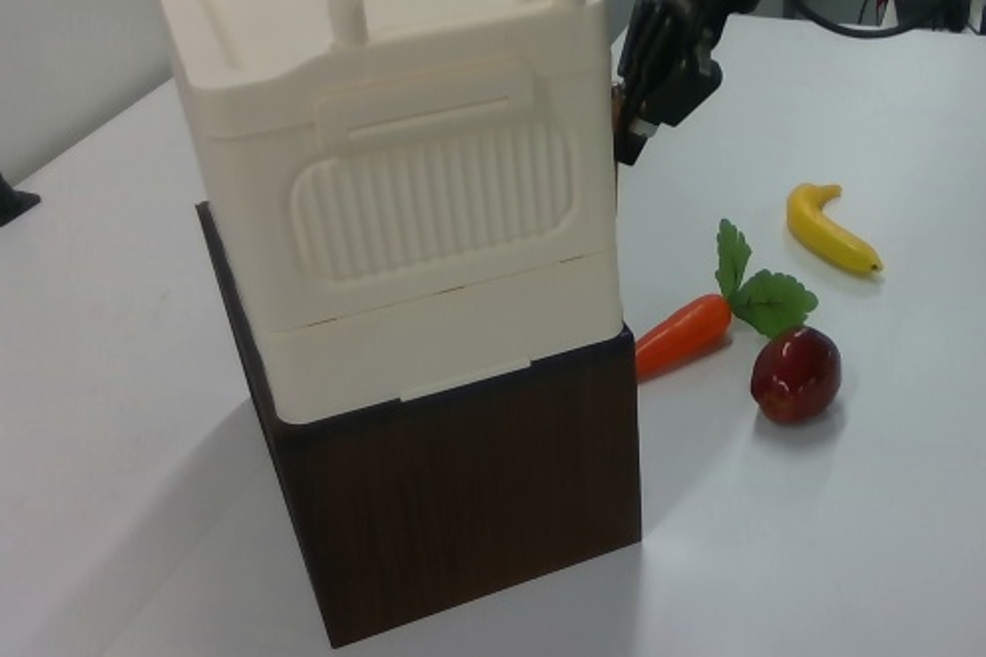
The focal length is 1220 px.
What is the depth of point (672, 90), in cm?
77.4
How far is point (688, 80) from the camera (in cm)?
76.5
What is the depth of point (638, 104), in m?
0.809
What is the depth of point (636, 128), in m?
0.819
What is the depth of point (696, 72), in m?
0.758
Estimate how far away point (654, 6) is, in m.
0.809
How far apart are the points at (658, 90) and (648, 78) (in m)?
0.020
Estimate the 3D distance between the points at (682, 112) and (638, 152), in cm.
5.0
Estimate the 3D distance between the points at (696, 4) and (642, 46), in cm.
5.9
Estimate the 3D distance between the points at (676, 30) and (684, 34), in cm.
1.3
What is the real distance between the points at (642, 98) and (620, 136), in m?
0.033
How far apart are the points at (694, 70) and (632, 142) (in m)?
0.084
